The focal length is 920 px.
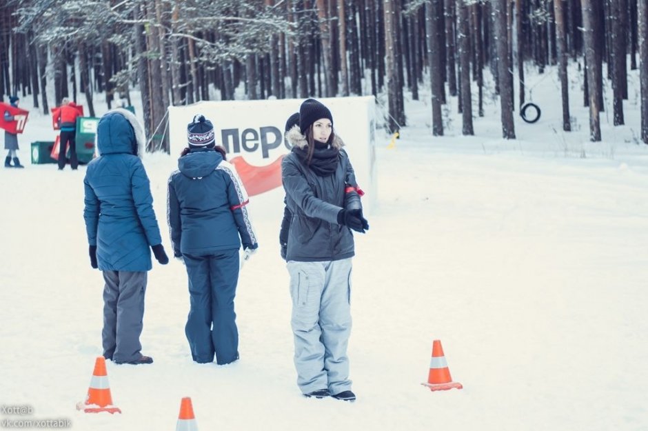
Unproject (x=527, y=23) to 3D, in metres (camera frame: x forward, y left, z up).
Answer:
(50.81, -11.19, 10.53)

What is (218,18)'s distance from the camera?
25453mm

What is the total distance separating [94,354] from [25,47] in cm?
5586

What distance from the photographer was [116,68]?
208ft

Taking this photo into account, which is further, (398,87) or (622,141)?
(398,87)

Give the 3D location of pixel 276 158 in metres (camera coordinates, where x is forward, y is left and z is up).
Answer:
(14.06, 0.73, 0.86)

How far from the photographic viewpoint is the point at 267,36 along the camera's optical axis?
89.6 ft

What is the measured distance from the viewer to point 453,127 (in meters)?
34.8

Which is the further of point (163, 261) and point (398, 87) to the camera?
point (398, 87)

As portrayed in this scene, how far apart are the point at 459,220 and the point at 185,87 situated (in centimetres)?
4508

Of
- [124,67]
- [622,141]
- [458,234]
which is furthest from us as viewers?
[124,67]

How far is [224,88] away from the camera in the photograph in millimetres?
48250

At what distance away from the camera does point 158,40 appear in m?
25.2

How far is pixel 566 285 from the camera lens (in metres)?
9.22

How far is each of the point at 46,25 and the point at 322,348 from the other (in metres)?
23.7

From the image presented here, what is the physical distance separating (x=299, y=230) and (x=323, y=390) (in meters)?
1.00

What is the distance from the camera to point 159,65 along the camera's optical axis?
1038 inches

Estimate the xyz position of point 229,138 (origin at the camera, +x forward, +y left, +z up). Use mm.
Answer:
(14188, 1454, 1184)

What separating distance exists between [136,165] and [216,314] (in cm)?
122

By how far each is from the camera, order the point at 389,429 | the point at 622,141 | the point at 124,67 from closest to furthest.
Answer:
the point at 389,429 → the point at 622,141 → the point at 124,67

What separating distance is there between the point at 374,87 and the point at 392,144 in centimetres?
1994

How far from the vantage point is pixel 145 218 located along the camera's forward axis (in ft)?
21.6
